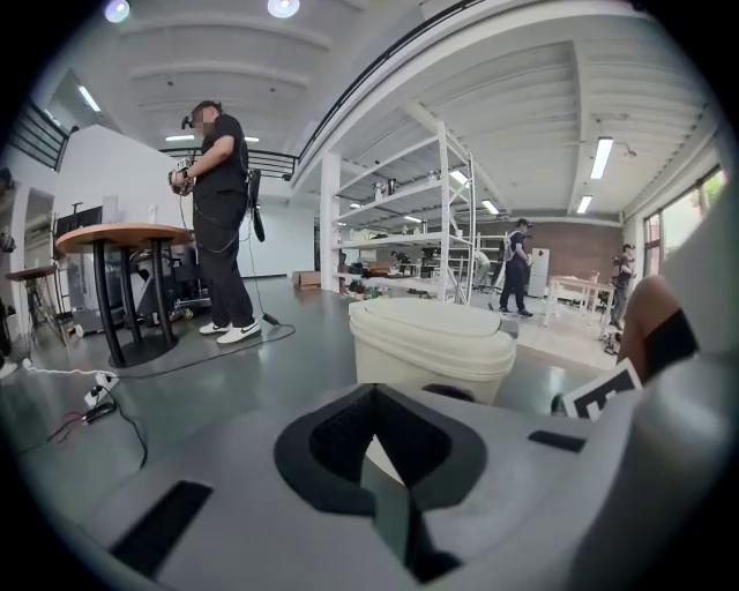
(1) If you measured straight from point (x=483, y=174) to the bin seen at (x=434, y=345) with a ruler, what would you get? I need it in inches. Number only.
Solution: 167.7
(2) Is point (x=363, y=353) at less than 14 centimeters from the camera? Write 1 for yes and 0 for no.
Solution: 0
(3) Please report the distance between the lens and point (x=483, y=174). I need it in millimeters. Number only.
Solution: 2759
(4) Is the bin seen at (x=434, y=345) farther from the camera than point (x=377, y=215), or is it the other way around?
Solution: point (x=377, y=215)
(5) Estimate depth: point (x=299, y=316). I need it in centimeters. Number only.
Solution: 154.0
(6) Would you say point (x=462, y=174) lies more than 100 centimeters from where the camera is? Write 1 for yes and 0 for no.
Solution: 1
